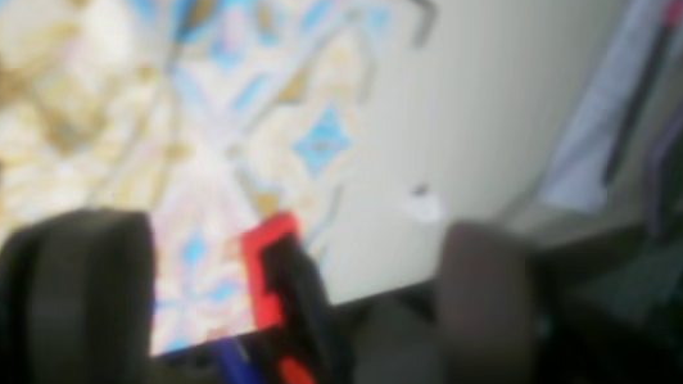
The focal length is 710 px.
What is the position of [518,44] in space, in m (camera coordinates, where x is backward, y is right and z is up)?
(-0.404, 0.093, 0.078)

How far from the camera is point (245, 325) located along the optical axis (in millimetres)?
317

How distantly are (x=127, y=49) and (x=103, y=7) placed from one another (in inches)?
0.60

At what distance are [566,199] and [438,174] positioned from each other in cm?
19.4

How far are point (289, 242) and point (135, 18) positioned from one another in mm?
116

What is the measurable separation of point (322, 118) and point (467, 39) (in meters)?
0.101

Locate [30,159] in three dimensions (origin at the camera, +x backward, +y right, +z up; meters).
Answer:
(-0.207, -0.094, 0.010)

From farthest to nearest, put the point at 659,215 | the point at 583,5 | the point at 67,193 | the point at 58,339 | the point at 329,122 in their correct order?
the point at 659,215
the point at 583,5
the point at 329,122
the point at 67,193
the point at 58,339

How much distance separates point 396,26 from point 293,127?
66 millimetres

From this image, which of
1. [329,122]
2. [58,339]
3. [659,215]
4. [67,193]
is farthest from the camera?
[659,215]

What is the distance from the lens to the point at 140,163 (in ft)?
0.784

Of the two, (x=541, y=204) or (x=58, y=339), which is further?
(x=541, y=204)

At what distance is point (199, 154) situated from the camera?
0.257 m

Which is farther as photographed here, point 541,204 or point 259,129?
point 541,204

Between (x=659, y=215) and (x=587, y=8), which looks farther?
(x=659, y=215)

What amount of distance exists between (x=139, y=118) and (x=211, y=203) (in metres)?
0.052

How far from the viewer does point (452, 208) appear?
42.8 cm

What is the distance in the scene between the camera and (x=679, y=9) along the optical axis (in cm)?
53.4

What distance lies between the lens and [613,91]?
515mm

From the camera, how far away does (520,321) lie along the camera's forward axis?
8.6 cm

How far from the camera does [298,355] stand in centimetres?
30.6

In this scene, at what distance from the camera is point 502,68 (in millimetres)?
400

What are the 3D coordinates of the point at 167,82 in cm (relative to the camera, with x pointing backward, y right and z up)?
(-23.5, -5.8, 3.6)
